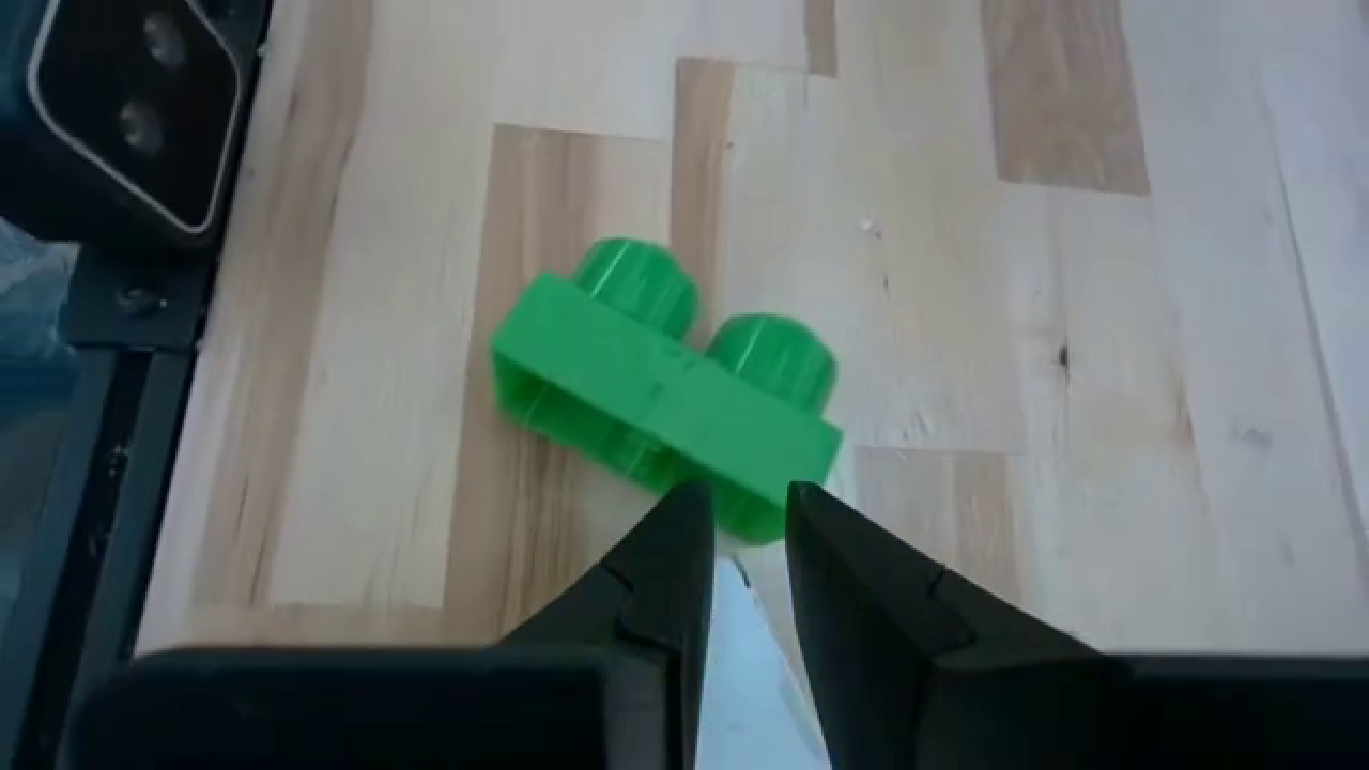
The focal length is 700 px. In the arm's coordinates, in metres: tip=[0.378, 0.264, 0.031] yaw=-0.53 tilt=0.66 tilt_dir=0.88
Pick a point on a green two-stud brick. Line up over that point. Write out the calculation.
Green two-stud brick: at (666, 396)
Spot straight below the gripper: (736, 516)
Gap right in the picture ≈ -0.013 m
Gap up in the picture ≈ 0.020 m
Picture right, in the arm's axes = (cos(yaw), sin(yaw)) = (cos(-0.53), sin(-0.53)) = (0.863, -0.506)
Picture up, in the arm's axes = (-sin(yaw), cos(yaw)) = (0.506, 0.863)
Move = gap right × picture right + gap up × picture up = -0.013 × (0.863, -0.506) + 0.020 × (0.506, 0.863) = (-0.001, 0.024) m
Target = tip + move = (0.378, 0.264) + (-0.001, 0.024) = (0.377, 0.288) m
Distance to move = √((-0.001)² + 0.024²) = 0.024 m
Lined up already (within 0.02 m)? 0.024 ≥ 0.02, so no
